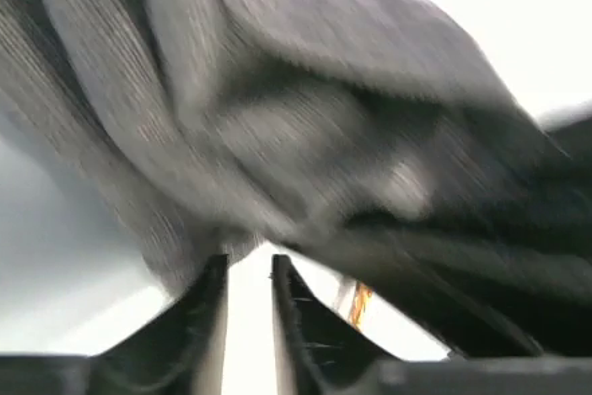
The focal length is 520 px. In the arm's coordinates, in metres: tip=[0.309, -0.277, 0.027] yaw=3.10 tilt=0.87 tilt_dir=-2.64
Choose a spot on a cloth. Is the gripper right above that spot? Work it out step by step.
Cloth: at (202, 38)
Where the gripper would land: (216, 249)
Error right in the image ≈ -0.022 m
Error up in the image ≈ 0.066 m
Image right, in the arm's axes = (cos(yaw), sin(yaw)) = (cos(3.10), sin(3.10)) = (-0.999, 0.042)
Image up, in the arm's axes = (-sin(yaw), cos(yaw)) = (-0.042, -0.999)
Move = error right × image right + error up × image up = -0.022 × (-0.999, 0.042) + 0.066 × (-0.042, -0.999) = (0.019, -0.067) m
Target = tip + move = (0.309, -0.277) + (0.019, -0.067) = (0.328, -0.344) m
Distance to move = √(0.019² + (-0.067)²) = 0.070 m
Lined up (within 0.02 m)? 0.070 ≥ 0.02, so no
